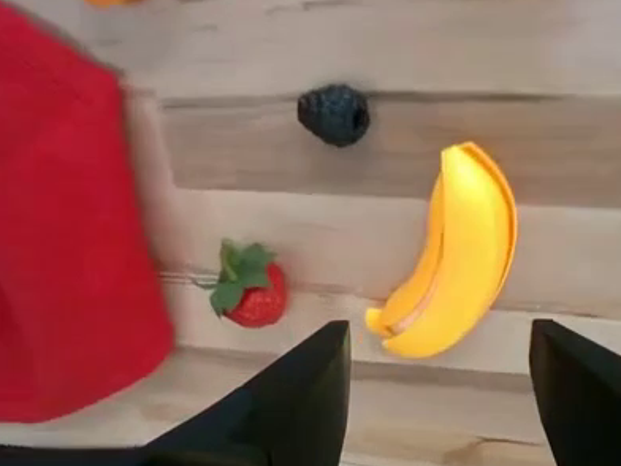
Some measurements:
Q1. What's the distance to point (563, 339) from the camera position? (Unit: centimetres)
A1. Point (563, 339) sits about 8.7 cm away.

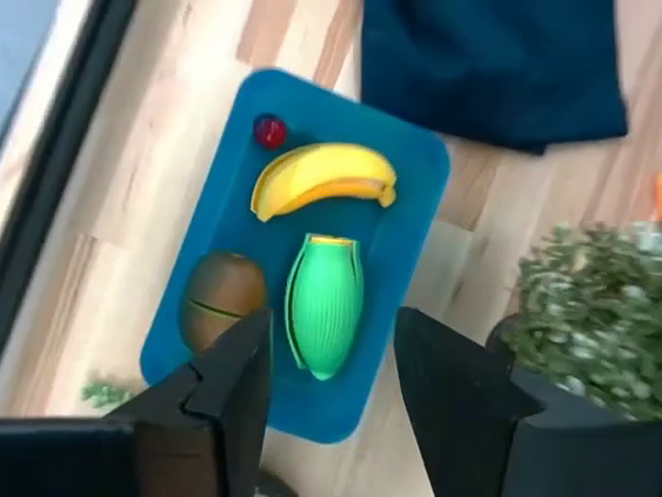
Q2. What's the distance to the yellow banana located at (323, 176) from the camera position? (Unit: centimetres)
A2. The yellow banana located at (323, 176) sits about 28.0 cm away.

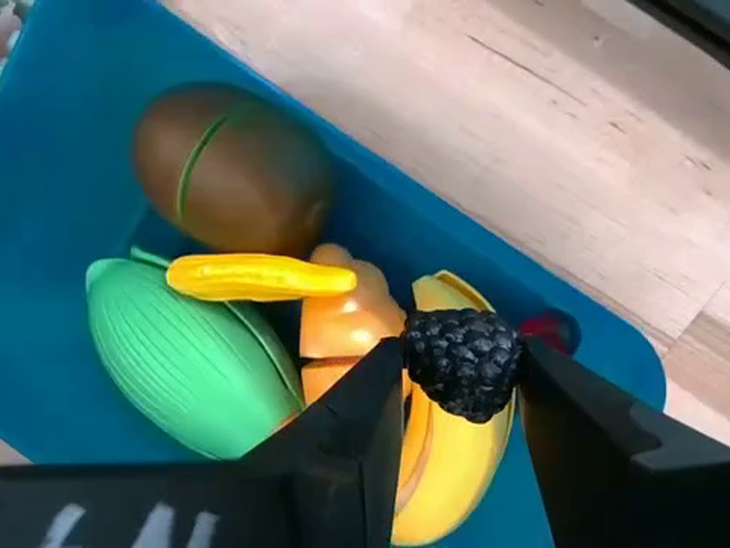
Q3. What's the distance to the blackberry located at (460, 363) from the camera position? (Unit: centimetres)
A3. The blackberry located at (460, 363) sits about 9.6 cm away.

